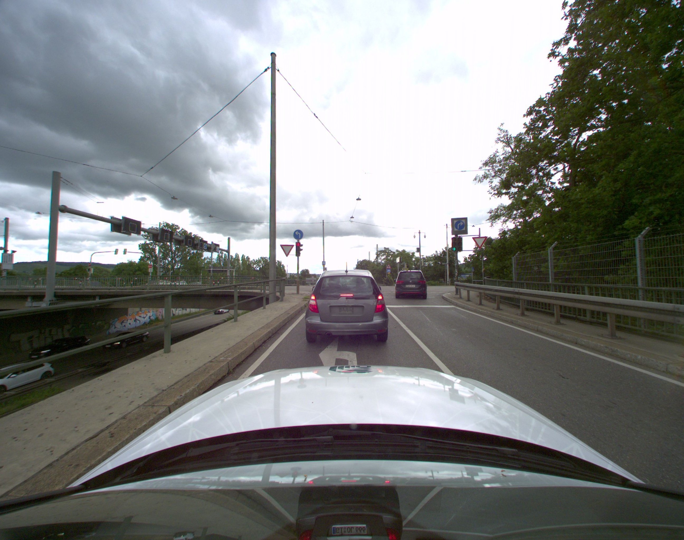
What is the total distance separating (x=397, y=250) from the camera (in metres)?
60.4

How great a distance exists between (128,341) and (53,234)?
1700 centimetres

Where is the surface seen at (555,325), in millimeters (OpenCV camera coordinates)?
(5148, 1389, 6326)

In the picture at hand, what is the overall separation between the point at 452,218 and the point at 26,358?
40.9 meters

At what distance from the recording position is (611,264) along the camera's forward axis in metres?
12.0

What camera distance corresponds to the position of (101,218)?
19.9m

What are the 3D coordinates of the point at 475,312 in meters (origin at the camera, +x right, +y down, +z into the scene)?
(4.66, 1.58, 9.29)

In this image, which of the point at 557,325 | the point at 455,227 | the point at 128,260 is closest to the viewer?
the point at 557,325

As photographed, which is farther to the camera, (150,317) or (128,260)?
(128,260)

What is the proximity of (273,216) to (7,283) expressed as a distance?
2020 cm

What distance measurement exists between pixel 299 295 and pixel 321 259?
2944 centimetres

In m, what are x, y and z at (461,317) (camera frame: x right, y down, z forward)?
(3.72, 1.56, 8.29)

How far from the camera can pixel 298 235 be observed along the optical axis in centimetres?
1550

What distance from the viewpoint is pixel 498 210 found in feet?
61.7

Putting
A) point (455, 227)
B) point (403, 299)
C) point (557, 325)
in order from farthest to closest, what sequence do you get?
point (455, 227), point (403, 299), point (557, 325)

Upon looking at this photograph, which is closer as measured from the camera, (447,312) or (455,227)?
(447,312)

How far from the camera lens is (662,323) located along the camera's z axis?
4.91 meters

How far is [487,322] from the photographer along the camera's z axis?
7511 mm

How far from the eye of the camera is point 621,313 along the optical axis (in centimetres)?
492

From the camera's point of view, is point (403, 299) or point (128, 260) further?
point (128, 260)

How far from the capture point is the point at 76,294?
16.9 metres

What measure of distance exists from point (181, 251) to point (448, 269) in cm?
7291

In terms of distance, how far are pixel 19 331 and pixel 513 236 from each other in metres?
46.4
